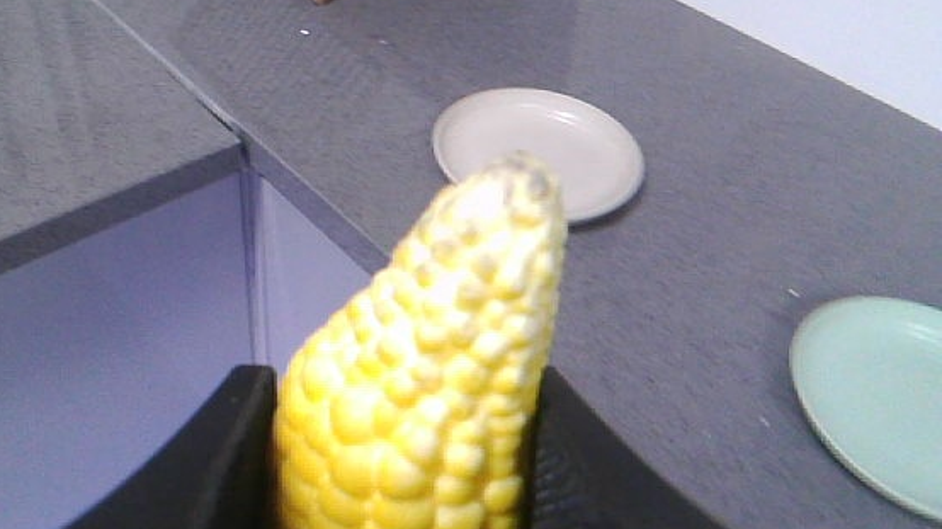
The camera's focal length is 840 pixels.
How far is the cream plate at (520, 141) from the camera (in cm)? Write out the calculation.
True span ≈ 20.5 cm
Edges: (440, 114), (639, 183)
Apparent span = √((639 - 440)² + (183 - 114)²) = 211 px
Distance from the camera = focal length · true span / apparent span = 840 · 20.5 / 211 = 81.6 cm
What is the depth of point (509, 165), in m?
0.108
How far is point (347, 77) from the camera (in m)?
0.930
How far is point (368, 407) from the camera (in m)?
0.101
